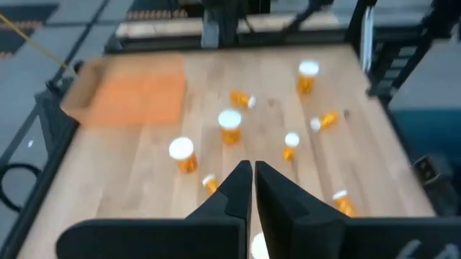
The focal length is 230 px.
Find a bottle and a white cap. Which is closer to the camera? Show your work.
Bottle: at (243, 101), depth ≈ 56.3 cm
White cap: at (181, 146), depth ≈ 43.0 cm
Comparison: 43.0 < 56.3
Closer to the camera: white cap
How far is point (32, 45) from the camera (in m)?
2.239
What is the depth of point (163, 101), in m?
0.587
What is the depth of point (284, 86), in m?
0.596
